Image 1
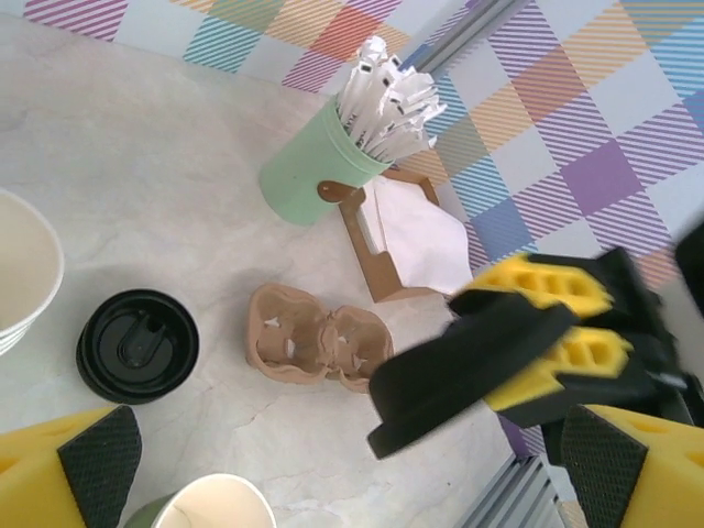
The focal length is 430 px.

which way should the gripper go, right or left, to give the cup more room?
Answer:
Right.
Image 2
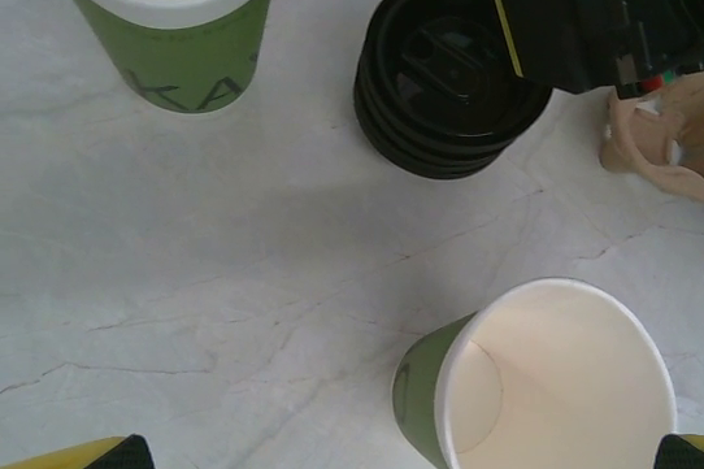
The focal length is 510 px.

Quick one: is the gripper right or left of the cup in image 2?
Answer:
Left.
